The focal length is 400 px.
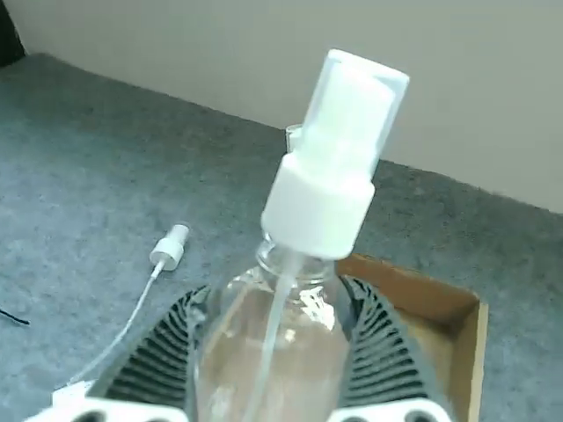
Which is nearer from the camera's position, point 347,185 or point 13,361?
point 347,185

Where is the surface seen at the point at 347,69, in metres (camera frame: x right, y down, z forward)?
(0.012, -0.030, 0.082)

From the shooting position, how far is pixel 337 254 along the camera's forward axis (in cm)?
10.1

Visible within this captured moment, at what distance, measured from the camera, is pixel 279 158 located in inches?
17.12

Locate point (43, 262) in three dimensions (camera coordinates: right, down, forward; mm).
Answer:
(-206, 42, 330)

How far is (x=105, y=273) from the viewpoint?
322 mm

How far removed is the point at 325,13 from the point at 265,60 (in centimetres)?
8.8

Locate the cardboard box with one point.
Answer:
[440, 308]

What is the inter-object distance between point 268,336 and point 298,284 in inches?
0.59

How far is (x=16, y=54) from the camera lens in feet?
1.974

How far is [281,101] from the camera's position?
1.486 feet

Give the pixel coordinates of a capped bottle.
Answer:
[273, 352]

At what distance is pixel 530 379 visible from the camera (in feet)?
0.880

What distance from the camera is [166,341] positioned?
9.2 cm

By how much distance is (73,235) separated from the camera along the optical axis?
0.352m

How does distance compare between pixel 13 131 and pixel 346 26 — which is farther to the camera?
pixel 13 131

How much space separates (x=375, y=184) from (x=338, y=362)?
12.66 inches

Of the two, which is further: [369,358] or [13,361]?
[13,361]

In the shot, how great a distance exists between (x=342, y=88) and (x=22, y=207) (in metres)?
0.396
